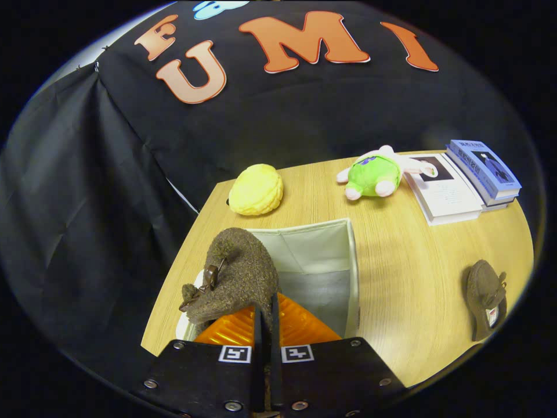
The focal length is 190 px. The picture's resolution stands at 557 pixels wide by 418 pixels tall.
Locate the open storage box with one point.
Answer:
(352, 261)

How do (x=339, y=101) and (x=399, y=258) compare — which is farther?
(x=339, y=101)

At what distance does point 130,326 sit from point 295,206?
953 mm

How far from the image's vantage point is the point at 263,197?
1.630 ft

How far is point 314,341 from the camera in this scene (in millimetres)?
72

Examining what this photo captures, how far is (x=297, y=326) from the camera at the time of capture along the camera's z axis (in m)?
0.087

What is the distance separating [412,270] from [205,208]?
69.5 cm

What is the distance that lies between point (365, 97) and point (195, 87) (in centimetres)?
62.3

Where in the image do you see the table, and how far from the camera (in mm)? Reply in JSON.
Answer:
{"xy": [413, 289], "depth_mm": 250}

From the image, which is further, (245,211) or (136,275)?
(136,275)

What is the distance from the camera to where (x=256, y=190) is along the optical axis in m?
0.499

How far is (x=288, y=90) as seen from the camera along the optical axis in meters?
0.530

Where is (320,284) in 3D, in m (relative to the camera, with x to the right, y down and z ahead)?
(0.078, 0.155, 0.312)

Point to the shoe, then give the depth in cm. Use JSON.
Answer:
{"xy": [239, 276], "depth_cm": 12.8}

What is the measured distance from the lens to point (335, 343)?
0.205 feet

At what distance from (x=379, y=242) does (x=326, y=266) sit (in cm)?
14.2

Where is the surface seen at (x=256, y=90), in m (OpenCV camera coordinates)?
(-0.068, -0.480, 0.546)

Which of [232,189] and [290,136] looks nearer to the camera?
[232,189]

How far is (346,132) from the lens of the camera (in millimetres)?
613

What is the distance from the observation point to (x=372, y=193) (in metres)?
0.390
